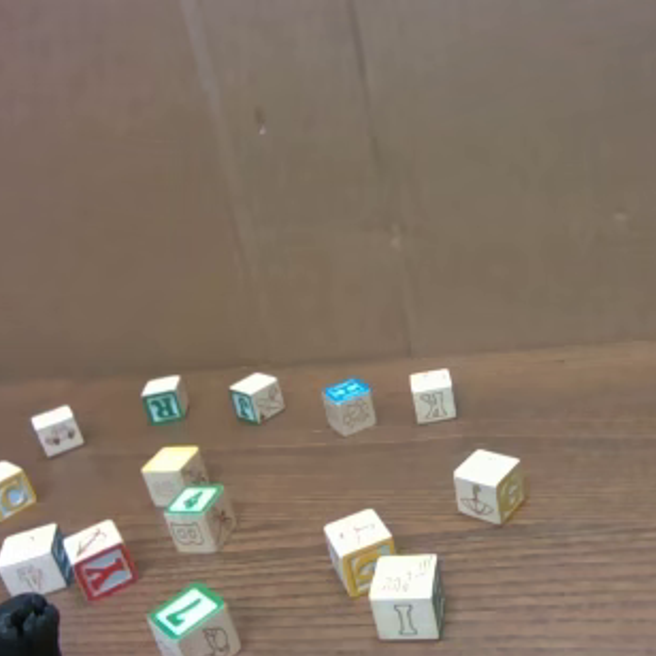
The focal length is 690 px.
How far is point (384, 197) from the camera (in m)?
0.602
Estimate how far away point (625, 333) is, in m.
0.610
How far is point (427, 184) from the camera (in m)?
0.590
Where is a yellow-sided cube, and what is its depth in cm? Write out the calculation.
Location: (358, 539)
Edge pixels: (335, 563), (390, 539)
Apparent size = √((390 − 335)² + (563 − 539)²) = 60 px
True size ≈ 3.1 cm
Distance from the camera = focal length × true size ÷ apparent size = 690 × 3.1 ÷ 60 = 35.6 cm
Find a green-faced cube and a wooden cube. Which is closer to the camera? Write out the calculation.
Green-faced cube: at (199, 514), depth ≈ 41.7 cm
Wooden cube: at (194, 620), depth ≈ 33.1 cm
Comparison: 33.1 < 41.7
Answer: wooden cube
